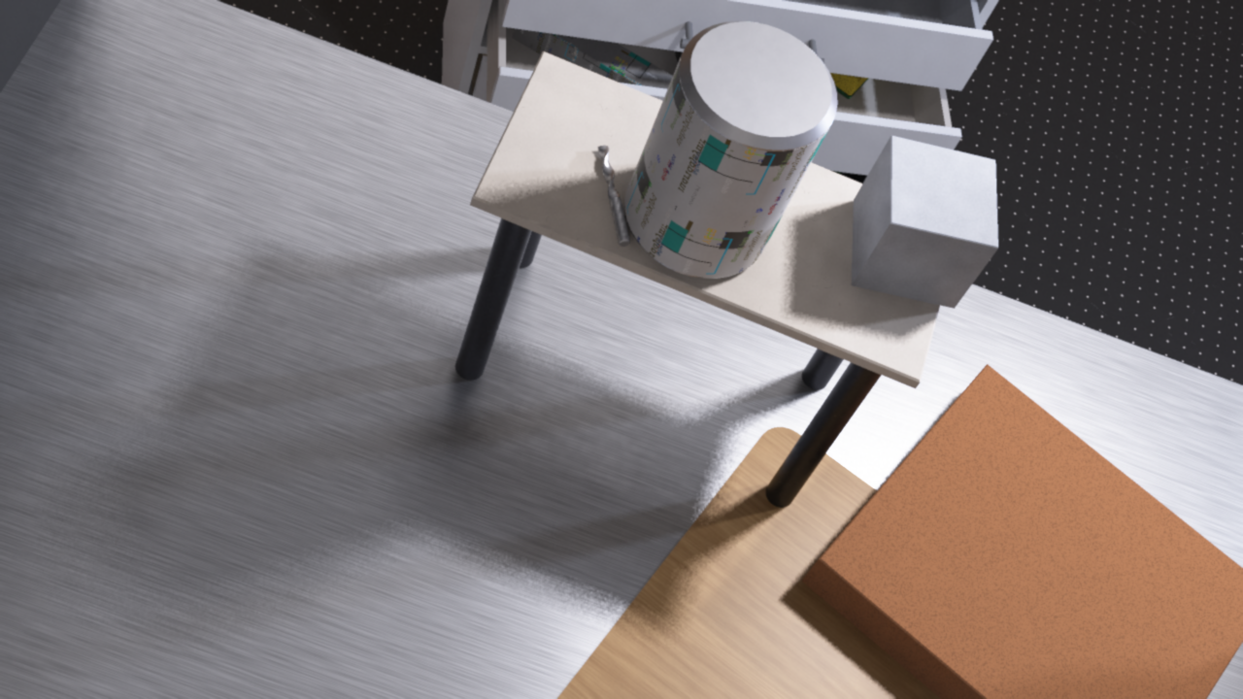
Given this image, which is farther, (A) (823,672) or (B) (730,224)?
(A) (823,672)

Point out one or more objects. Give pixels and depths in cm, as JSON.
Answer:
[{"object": "can", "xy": [728, 148], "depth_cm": 77.7}]

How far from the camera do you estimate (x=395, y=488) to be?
944 mm

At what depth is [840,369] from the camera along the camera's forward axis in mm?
1056

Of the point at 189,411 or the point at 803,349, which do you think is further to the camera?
the point at 803,349

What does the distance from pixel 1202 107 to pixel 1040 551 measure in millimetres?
1841

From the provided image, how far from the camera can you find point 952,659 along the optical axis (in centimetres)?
93.5

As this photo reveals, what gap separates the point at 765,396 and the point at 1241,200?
5.738 feet

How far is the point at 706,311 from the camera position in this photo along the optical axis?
105.4 cm

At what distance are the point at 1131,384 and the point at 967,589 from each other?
0.727 feet

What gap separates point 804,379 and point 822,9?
99.1cm

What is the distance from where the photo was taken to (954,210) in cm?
85.1

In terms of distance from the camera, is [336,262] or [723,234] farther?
[336,262]

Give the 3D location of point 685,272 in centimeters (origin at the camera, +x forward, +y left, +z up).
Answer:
(85.5, -3.1, 3.7)

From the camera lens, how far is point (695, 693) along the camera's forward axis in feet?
3.03

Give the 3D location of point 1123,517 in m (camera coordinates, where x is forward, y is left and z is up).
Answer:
(1.010, -0.286, -0.096)

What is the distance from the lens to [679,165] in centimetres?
80.4

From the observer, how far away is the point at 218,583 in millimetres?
892
